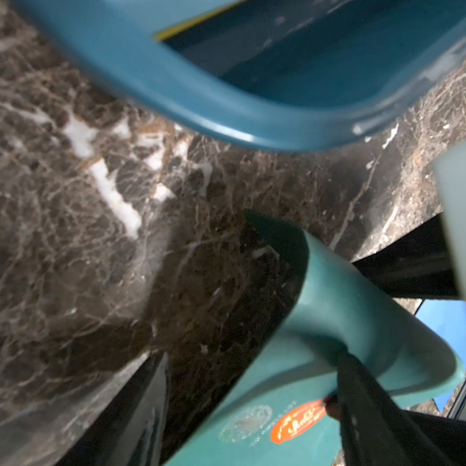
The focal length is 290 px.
(1) In the gripper's frame of reference, is the green envelope up or down from the jaws' axis, and how much?
A) up by 2.9 cm
B) down by 2.9 cm
Solution: B
(2) how much do we shift the wrist sideways to center the fingers on the green envelope
Solution: Right by 0.8 cm.
